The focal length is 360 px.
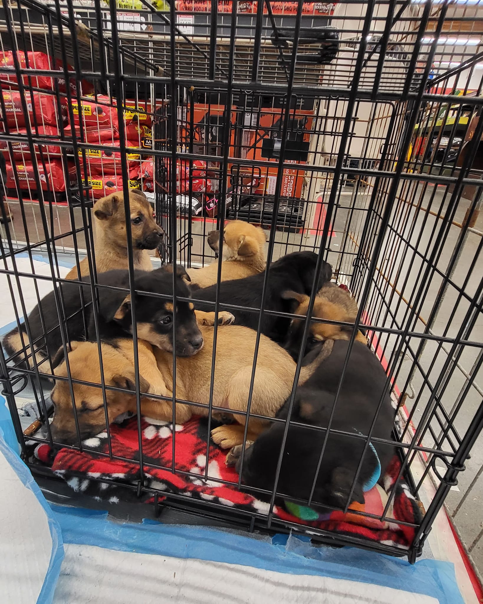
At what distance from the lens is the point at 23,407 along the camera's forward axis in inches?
69.2

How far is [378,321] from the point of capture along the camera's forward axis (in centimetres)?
282

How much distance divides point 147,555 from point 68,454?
49cm

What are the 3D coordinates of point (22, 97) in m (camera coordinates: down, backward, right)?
(-0.59, -1.02, -0.63)

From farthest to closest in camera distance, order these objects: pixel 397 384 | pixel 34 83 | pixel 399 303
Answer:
pixel 34 83 > pixel 397 384 > pixel 399 303

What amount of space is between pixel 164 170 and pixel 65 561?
267cm

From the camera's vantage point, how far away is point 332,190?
2.79 feet

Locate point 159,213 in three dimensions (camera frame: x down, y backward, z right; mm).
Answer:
(-860, -3453, -797)

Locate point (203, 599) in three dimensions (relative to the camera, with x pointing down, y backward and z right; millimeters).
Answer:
(987, -1183, -128)

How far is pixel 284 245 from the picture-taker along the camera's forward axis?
16.3 feet

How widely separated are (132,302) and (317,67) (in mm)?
2746

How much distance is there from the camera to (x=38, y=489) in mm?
1226

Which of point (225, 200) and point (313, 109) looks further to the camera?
point (313, 109)

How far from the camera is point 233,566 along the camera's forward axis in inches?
49.8

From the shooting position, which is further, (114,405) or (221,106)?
(221,106)

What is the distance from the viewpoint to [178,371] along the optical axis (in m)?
1.76

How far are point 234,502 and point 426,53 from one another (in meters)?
1.81

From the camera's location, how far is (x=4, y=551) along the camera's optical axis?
109 cm

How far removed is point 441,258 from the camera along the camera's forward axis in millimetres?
4570

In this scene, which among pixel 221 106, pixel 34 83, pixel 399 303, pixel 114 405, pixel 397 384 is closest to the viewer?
pixel 114 405

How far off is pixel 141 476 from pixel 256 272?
1.82 metres

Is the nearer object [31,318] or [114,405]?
[114,405]

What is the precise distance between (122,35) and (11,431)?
250 cm
